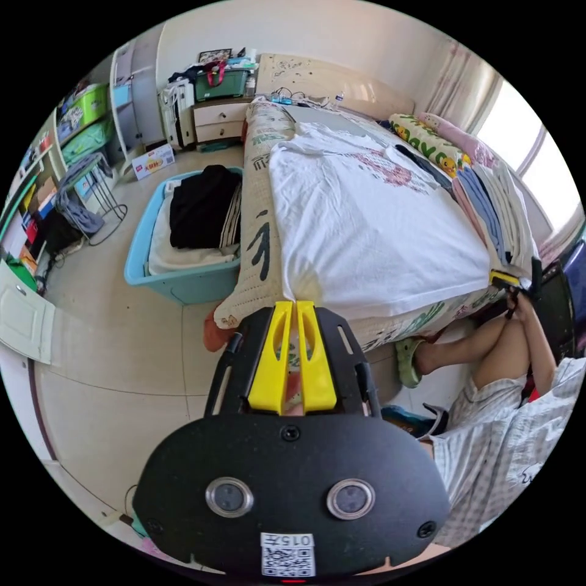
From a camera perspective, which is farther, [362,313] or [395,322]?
[395,322]

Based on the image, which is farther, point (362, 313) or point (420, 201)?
point (420, 201)

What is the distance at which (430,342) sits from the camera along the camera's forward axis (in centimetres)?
66.0

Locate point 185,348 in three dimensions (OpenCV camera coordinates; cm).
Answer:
(-45.3, 21.1, 60.5)

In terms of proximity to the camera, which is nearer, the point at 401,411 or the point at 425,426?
the point at 425,426

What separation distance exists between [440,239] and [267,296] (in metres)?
0.352

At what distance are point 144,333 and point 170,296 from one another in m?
0.283

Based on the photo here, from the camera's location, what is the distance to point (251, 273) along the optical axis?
225mm

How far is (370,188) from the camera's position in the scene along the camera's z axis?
0.920 feet

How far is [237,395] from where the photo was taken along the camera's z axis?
61 mm

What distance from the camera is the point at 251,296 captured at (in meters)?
0.222

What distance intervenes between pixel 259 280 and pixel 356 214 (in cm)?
17.6

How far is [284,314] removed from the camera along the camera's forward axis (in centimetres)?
11.1

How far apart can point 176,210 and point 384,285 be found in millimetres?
713

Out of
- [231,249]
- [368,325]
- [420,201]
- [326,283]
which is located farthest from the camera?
[231,249]

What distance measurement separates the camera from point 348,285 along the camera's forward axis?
198mm

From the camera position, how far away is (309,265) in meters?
0.197

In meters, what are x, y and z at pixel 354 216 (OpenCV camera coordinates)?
(0.091, -0.123, 0.231)

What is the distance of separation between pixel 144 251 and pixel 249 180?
496 mm

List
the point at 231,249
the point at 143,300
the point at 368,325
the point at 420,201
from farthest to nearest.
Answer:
the point at 143,300, the point at 231,249, the point at 420,201, the point at 368,325

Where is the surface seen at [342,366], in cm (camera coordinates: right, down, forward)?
(2.2, 3.2, 7.3)

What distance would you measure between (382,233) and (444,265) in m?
0.156

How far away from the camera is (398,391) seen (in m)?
0.696
